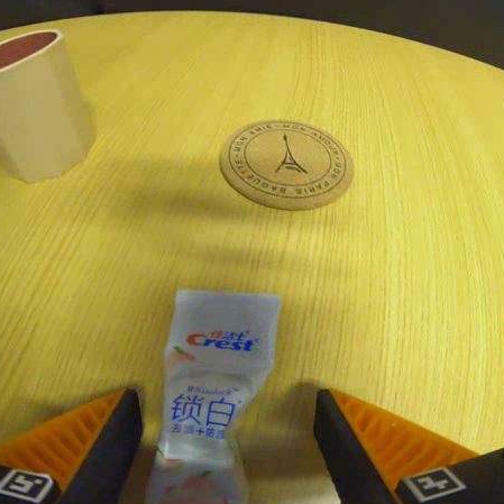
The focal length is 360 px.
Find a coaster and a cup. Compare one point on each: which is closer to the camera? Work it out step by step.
Coaster: at (285, 162), depth: about 24.6 cm
Cup: at (16, 83), depth: about 16.8 cm
Compare the depths: 16.8 < 24.6
Closer to the camera: cup
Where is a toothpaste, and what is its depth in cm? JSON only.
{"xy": [195, 394], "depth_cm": 14.5}
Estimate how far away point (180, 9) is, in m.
0.446
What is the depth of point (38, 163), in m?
0.228
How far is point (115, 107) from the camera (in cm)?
29.5
